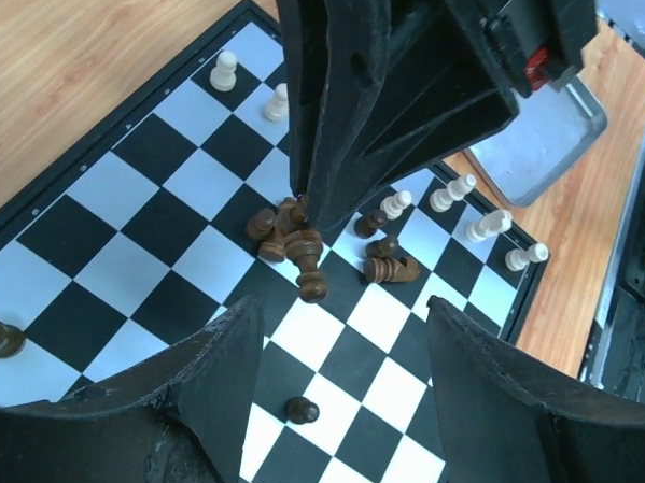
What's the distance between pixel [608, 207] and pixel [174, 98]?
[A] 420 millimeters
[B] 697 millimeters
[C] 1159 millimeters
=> [A]
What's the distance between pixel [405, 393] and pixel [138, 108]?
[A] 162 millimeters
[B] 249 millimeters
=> [B]
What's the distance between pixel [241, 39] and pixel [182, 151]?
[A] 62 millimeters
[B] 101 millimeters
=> [B]
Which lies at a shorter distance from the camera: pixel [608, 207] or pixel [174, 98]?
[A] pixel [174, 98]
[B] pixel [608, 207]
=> [A]
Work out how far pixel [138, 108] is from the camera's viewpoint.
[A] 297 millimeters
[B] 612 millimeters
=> [A]
